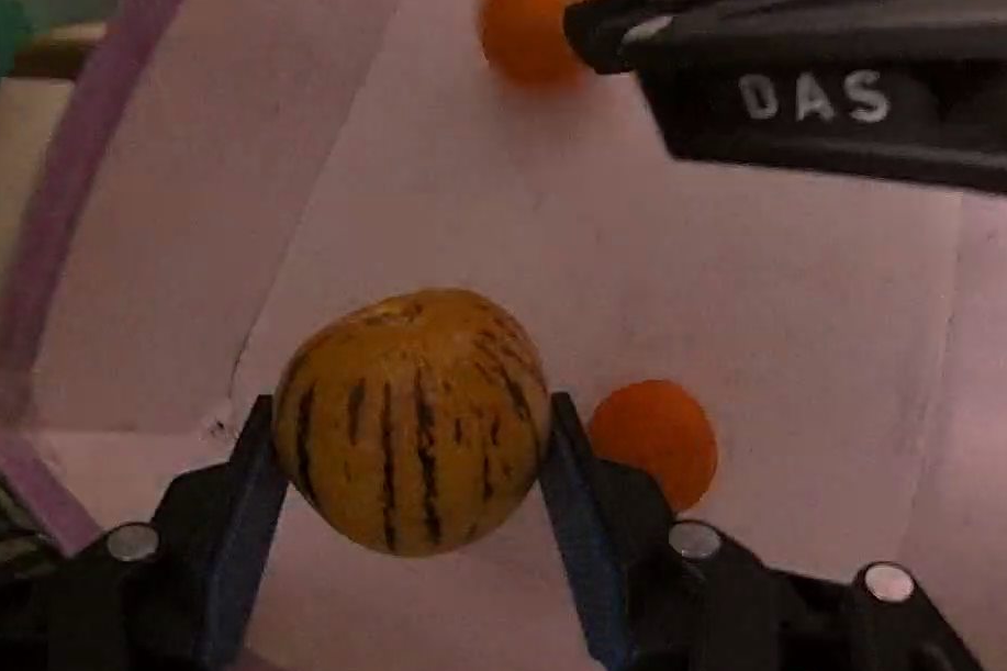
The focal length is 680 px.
Question: With only rightward moves allowed in the camera's view, which of the striped yellow fruit at (409, 418) or the orange fruit at (652, 428) should be moved to close the gap between them?
Answer: The striped yellow fruit.

Question: If the orange fruit at (652, 428) were pushed straight toward the striped yellow fruit at (409, 418), which way would it move from the camera's view, left or right?
Answer: Left.

